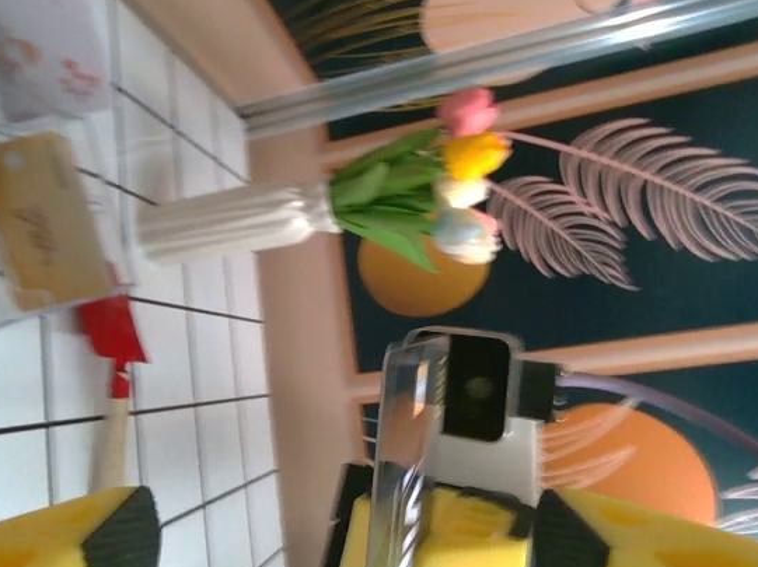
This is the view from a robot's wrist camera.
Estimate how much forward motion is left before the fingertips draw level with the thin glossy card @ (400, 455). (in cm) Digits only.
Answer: 2.0
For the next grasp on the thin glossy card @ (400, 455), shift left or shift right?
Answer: right
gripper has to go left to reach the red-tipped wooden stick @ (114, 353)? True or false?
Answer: True.
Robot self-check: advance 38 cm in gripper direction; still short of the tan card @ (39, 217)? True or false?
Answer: False.
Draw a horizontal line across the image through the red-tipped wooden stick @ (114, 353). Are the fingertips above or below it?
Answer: Below.
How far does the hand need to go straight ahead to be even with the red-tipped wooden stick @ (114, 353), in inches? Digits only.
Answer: 11.2
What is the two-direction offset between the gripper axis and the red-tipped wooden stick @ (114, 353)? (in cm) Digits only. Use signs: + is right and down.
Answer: -16.9, 13.8
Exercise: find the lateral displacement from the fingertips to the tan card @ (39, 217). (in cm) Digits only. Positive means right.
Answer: -16.5
